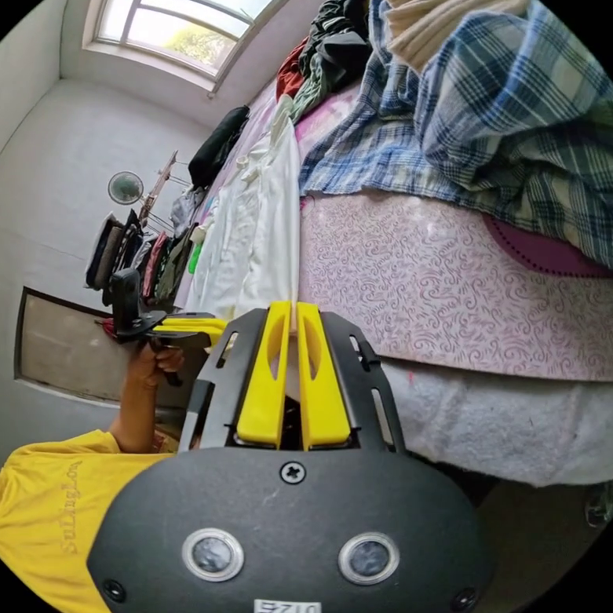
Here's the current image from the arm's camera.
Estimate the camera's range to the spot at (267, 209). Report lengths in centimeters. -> 34.3 cm.
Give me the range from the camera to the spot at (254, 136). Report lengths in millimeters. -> 715 mm.
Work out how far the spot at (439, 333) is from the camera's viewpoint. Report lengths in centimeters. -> 11.7 cm.
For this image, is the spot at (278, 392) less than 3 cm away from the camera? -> Nope.
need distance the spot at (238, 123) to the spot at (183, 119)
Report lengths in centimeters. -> 163.7 cm.
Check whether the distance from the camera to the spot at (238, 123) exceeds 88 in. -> Nope.
